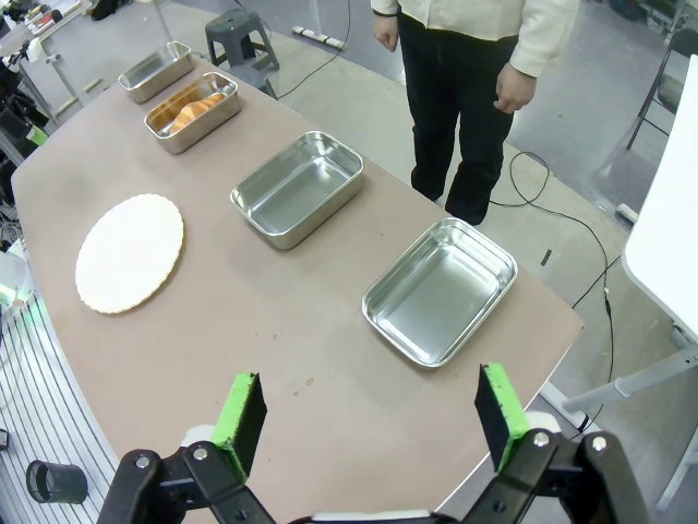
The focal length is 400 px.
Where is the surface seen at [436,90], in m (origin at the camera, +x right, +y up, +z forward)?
(0.253, 0.522, 1.044)

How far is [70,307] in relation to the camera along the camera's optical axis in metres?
0.566

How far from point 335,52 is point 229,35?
74.4 centimetres

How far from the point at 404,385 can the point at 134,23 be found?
13.986ft

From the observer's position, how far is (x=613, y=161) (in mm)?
1721

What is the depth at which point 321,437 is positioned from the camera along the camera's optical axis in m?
0.449

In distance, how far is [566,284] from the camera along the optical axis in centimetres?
144.9

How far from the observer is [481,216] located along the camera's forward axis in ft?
4.839

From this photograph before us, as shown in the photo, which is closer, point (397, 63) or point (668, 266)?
point (668, 266)

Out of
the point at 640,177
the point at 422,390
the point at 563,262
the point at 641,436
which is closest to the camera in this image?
the point at 422,390

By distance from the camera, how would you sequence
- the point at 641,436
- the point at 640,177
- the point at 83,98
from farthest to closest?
the point at 83,98
the point at 640,177
the point at 641,436

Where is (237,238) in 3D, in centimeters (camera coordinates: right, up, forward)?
(-17.5, 4.9, 59.5)

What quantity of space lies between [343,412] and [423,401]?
3.93 inches

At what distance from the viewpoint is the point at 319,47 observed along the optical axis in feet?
7.805

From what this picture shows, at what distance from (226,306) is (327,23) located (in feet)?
8.961

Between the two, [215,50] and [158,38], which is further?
[158,38]

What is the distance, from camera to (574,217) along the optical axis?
1.587 meters

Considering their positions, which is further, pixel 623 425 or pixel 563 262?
pixel 563 262

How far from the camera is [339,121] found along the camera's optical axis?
200.3cm

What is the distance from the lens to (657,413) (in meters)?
1.143

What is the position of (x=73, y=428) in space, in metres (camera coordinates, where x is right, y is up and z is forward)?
(-0.558, -0.320, 0.610)

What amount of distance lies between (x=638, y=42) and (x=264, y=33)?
3056mm

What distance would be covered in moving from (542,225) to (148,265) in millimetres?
1556
